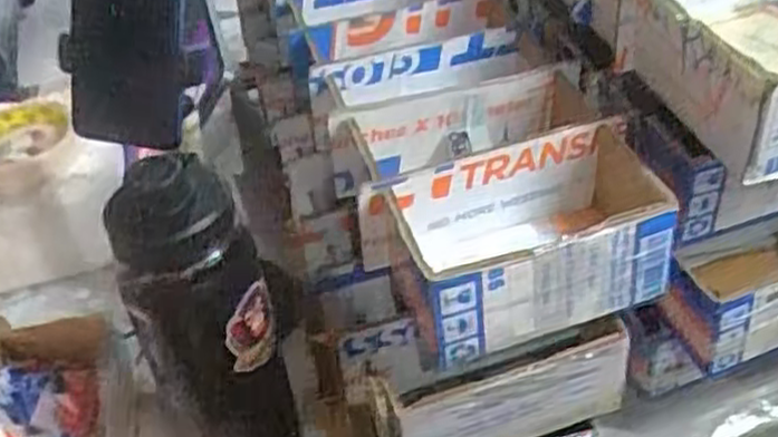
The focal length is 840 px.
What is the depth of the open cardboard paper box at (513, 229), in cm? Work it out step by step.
Edge pixels: (396, 290), (675, 196)
Physical size ≈ 17.7 cm
Apparent size = √((675 - 396)² + (290 - 196)²) = 294 px
Distance = focal length · physical size / apparent size = 840 · 17.7 / 294 = 50.6 cm
